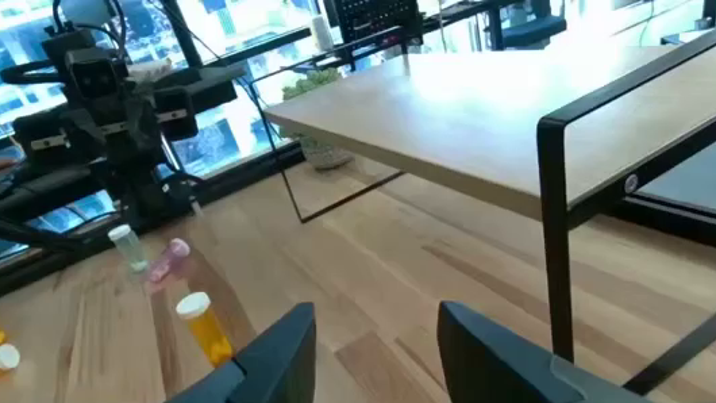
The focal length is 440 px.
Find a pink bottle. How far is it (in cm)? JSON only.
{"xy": [176, 252], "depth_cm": 56.2}
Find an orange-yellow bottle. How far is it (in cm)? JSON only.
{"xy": [193, 309], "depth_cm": 34.3}
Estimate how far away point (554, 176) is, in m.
0.156
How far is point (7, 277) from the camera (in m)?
0.647
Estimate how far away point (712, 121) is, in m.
0.182
